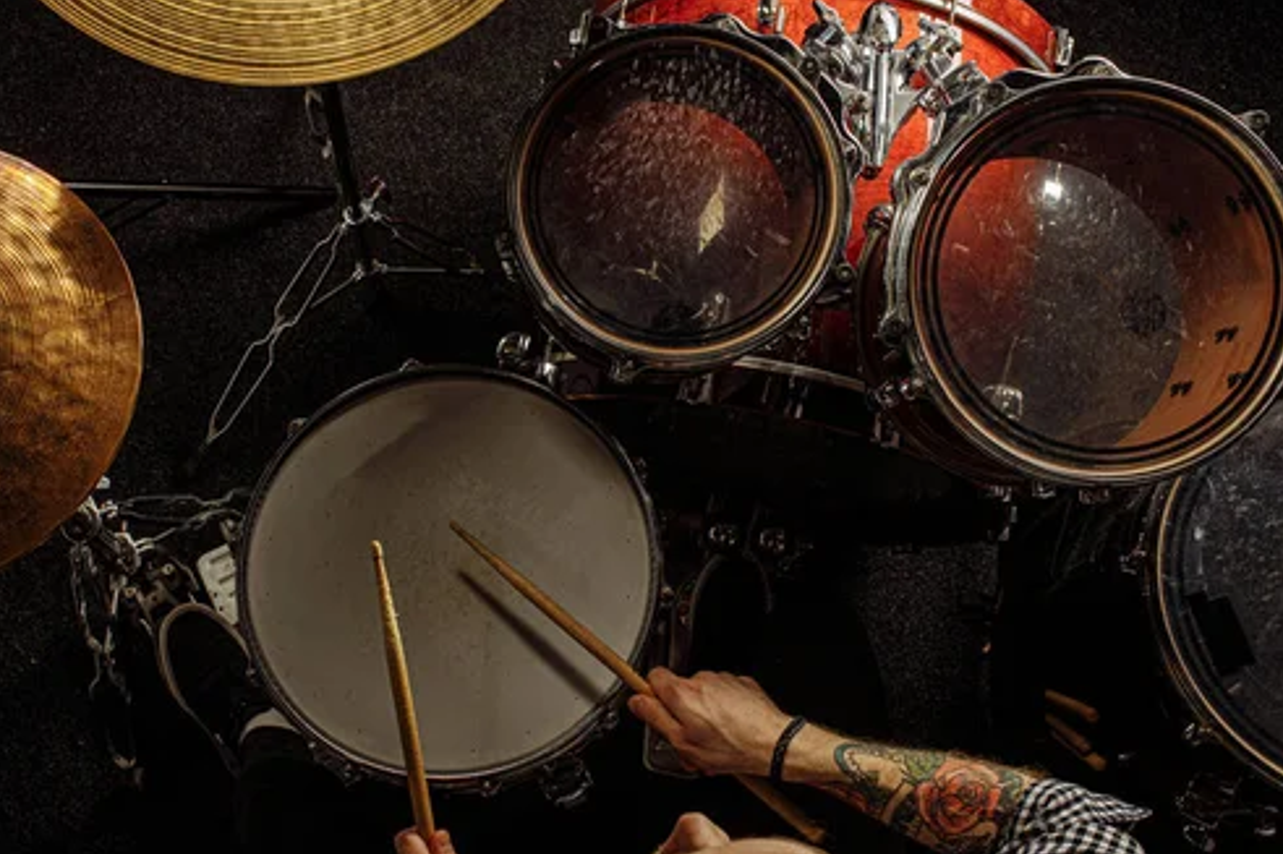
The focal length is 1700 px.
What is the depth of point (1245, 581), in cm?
138.8
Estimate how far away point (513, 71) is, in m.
1.871
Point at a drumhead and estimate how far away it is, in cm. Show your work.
Position in the image: (437, 578)
Edge pixels: (280, 703), (610, 442)
Size in pixels = √((610 - 280)² + (703 - 442)²) = 421 px
True size ≈ 35.1 cm
Distance = focal length × true size / size in pixels = 1700 × 35.1 / 421 = 141.7 cm
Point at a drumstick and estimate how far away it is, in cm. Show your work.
Position in the image: (633, 677)
Edge pixels: (453, 523), (824, 839)
Size in pixels = √((824 - 453)² + (839 - 523)²) = 487 px
True size ≈ 40.3 cm
Distance = focal length × true size / size in pixels = 1700 × 40.3 / 487 = 140.7 cm
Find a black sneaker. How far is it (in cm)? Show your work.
Position in the image: (210, 675)
Edge pixels: (178, 607), (236, 771)
Size in pixels = √((236 - 178)² + (771 - 607)²) = 174 px
True size ≈ 17.2 cm
Distance = focal length × true size / size in pixels = 1700 × 17.2 / 174 = 168.0 cm
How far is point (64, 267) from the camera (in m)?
1.289
